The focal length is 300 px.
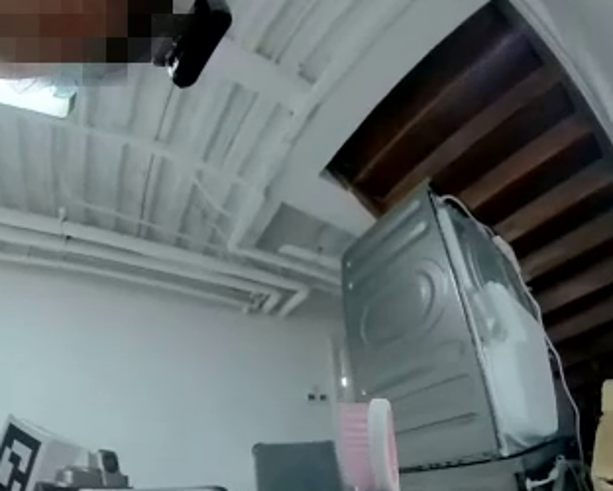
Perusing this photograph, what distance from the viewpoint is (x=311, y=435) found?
200.6cm

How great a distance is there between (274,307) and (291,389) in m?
0.695

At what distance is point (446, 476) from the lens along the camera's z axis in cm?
47.0

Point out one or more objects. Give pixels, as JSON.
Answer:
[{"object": "pink toothbrush", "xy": [374, 482]}]

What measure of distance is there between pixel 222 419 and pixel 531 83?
2.630m

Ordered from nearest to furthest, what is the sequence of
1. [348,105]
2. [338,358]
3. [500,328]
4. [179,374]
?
[500,328] < [348,105] < [179,374] < [338,358]

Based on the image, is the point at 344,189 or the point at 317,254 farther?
the point at 317,254

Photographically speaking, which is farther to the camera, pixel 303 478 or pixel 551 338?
pixel 303 478

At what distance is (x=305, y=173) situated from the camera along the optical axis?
1.702m

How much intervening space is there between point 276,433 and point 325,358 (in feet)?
2.678

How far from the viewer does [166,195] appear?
82.58 inches

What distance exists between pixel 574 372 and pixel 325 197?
204.1cm

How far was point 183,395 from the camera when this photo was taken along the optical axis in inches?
73.98

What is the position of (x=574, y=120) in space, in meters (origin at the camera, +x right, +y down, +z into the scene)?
(1.182, -0.718, 1.088)

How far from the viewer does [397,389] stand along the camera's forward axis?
0.702 metres

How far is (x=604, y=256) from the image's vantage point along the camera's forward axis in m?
1.191

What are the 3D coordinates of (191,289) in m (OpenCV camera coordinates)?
(-0.865, 0.294, 2.299)

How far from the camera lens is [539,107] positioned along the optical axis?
3.747 ft
